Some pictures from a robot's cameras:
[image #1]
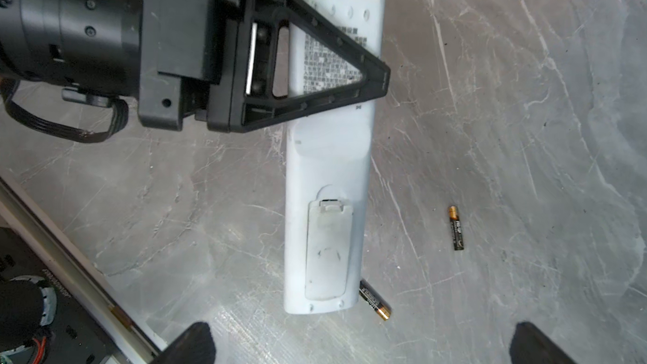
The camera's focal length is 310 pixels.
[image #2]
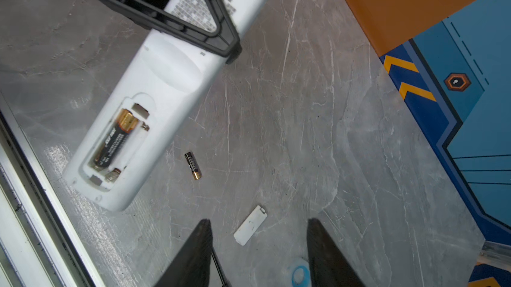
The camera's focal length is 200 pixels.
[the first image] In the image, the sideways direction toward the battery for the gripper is right.
